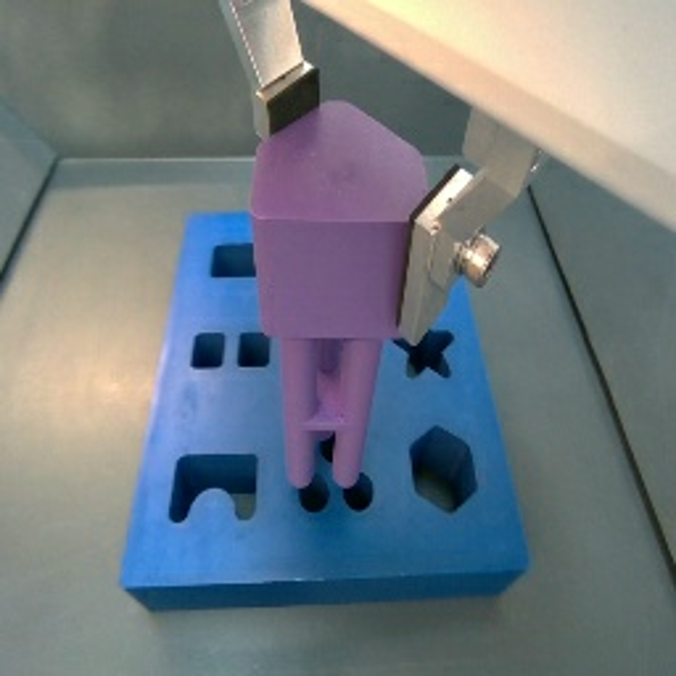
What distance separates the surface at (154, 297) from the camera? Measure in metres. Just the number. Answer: 0.377
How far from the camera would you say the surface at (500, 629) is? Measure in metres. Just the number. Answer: 0.258
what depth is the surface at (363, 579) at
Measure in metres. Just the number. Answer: 0.226
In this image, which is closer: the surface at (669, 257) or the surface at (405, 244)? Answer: surface at (405, 244)
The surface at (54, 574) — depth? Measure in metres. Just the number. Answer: 0.268
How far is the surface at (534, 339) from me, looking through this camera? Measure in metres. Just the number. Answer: 0.365
